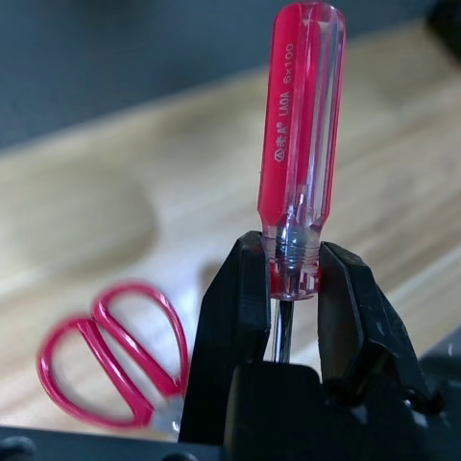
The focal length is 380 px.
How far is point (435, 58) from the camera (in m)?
0.412
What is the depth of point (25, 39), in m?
0.207
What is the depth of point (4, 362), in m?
0.246
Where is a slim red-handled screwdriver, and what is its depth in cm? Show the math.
Pixel: (298, 125)
Opposite edges: (261, 178), (330, 184)
Span in the image = sqrt((330 - 261)**2 + (184 - 178)**2) = 69 px
Actual span ~ 2.2 cm
Distance from the camera = focal length * actual span / span in the image = 380 * 2.2 / 69 = 12.1 cm
